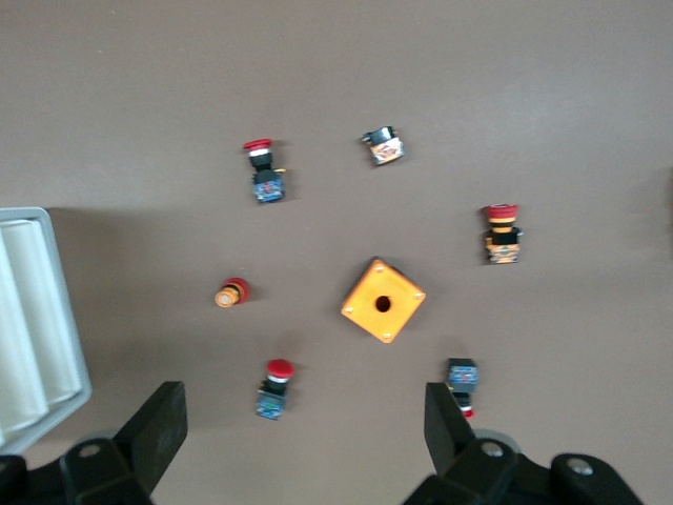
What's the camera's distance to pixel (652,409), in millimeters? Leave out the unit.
576
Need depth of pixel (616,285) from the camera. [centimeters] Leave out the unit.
54.8
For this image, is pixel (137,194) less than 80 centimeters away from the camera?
Yes
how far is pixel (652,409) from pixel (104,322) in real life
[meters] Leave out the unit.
0.796
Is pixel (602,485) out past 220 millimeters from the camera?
No
